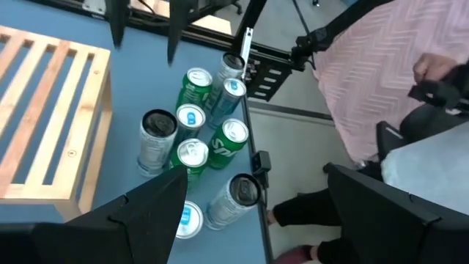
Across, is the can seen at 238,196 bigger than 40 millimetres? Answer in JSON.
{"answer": true}
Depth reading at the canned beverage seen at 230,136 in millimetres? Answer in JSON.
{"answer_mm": 459}
